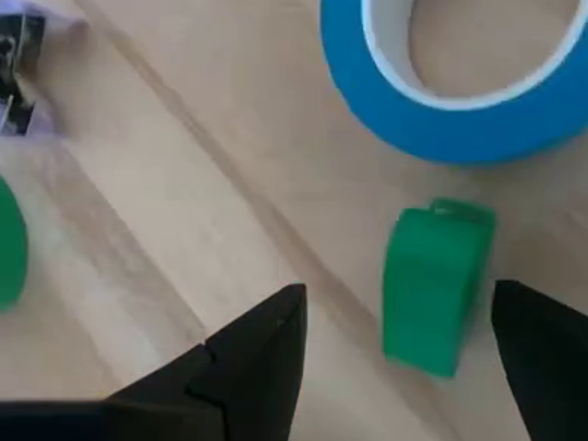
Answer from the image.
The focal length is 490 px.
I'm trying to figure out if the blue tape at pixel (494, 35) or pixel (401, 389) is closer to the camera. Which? the blue tape at pixel (494, 35)
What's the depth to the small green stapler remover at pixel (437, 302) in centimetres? 9.9 cm
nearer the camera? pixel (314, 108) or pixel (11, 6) pixel (314, 108)
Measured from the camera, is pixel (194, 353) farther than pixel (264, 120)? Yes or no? no
